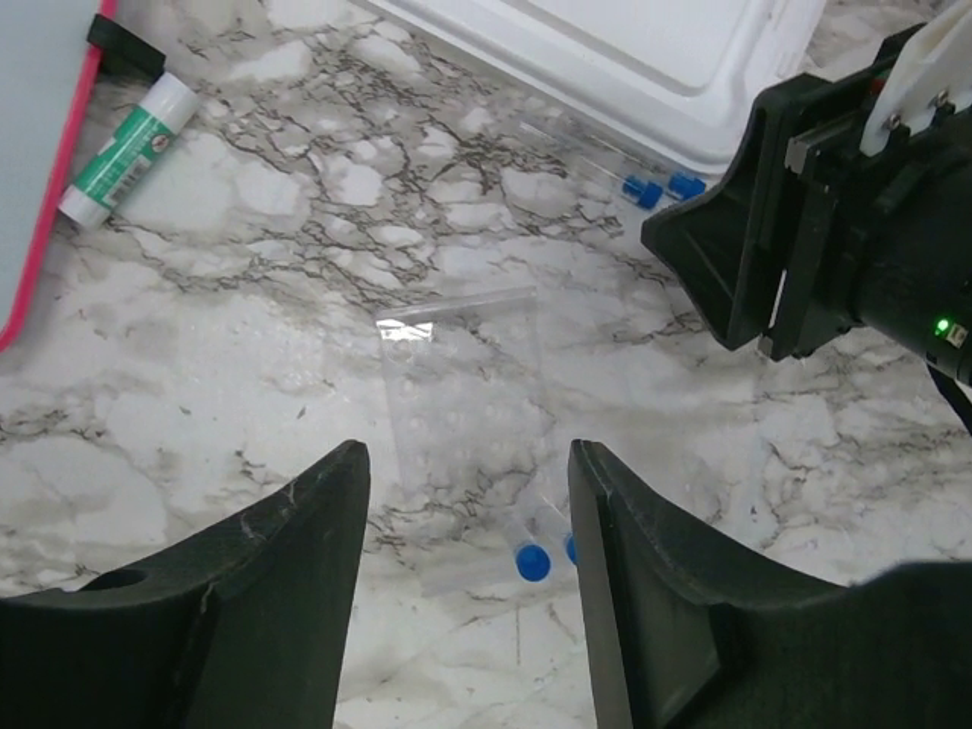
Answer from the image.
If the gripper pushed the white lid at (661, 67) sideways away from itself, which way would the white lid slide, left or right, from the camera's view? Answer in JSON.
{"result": "right"}
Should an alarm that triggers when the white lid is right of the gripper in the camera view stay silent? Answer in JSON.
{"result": "no"}
